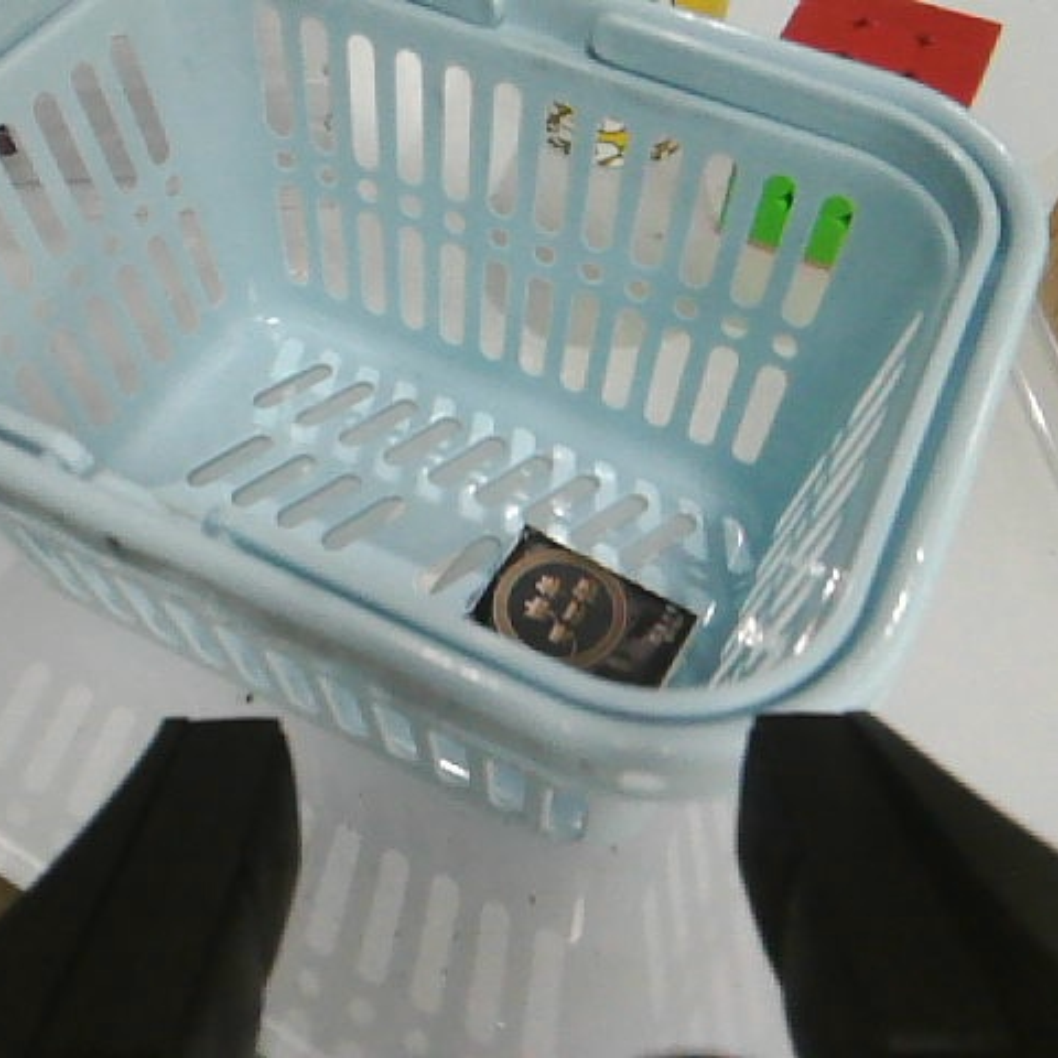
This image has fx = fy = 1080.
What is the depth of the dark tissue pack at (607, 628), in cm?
38.5
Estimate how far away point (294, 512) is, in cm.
44.0
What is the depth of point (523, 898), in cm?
36.7
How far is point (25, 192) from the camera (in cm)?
37.2
